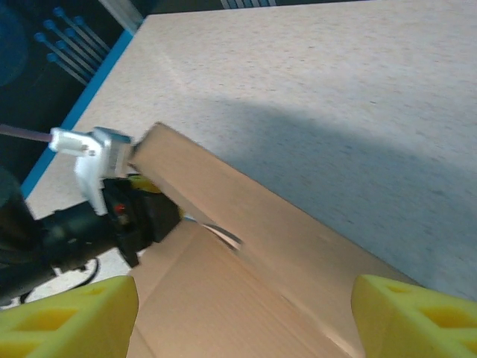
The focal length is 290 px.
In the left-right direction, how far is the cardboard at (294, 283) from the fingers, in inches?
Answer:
right by 1.2
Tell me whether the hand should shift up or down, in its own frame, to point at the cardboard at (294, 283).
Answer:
down
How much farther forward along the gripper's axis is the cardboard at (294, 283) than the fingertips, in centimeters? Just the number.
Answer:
6.3
